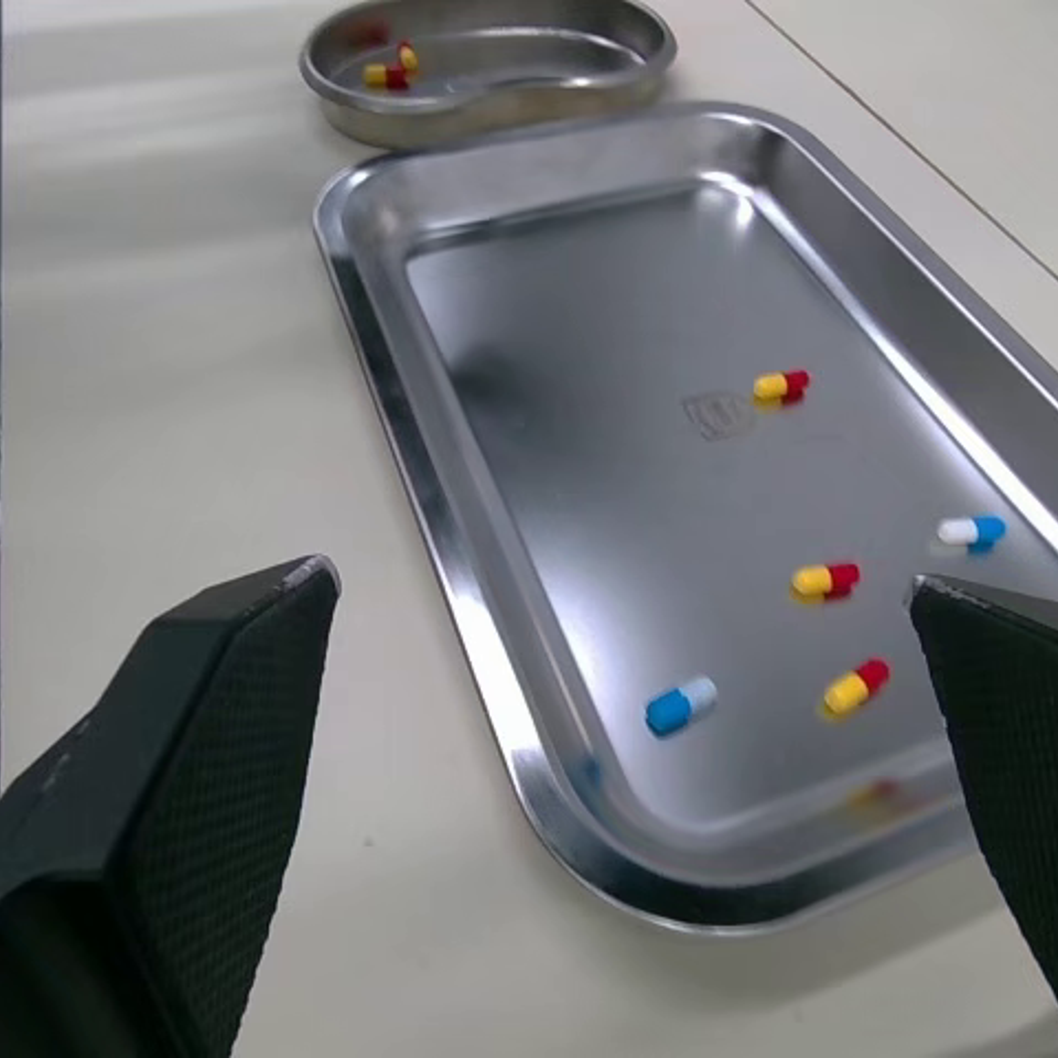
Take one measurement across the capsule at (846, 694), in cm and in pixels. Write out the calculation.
Physical span ~ 2.2 cm
Edge pixels: (824, 714), (884, 662)
Span in the image = sqrt((884 - 824)**2 + (714 - 662)**2) = 79 px
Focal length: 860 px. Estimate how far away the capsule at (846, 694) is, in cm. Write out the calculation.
Distance = focal length * physical span / span in the image = 860 * 2.2 / 79 = 23.9 cm
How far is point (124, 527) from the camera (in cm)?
25.9
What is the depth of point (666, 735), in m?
0.223
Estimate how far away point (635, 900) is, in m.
0.176
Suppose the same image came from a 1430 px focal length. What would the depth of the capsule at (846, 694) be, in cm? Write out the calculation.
Distance = focal length * physical span / span in the image = 1430 * 2.2 / 79 = 39.8 cm
